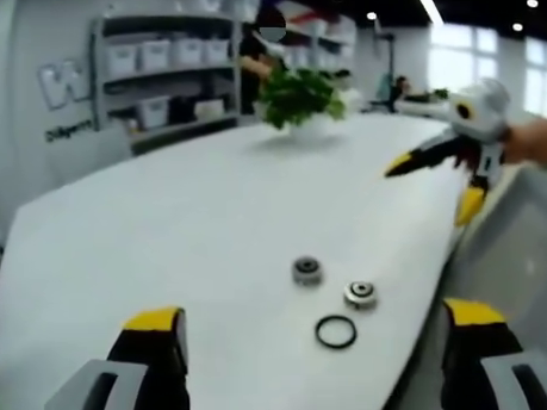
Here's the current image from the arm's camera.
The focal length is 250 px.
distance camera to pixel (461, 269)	28.7 centimeters.
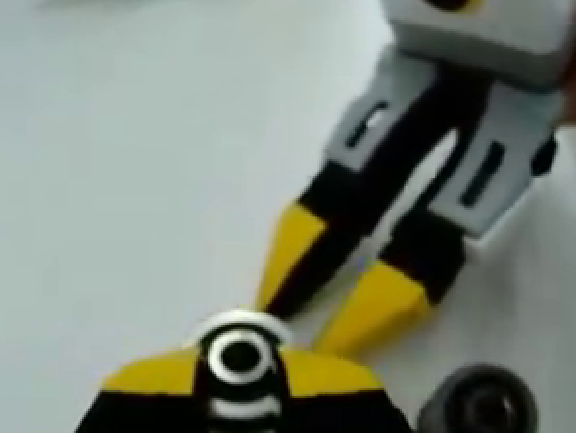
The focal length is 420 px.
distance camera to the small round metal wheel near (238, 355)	12.9 centimeters.
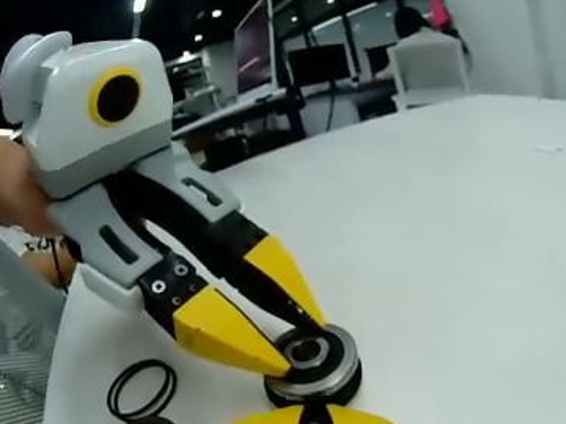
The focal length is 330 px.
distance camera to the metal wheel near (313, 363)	12.3 centimeters.
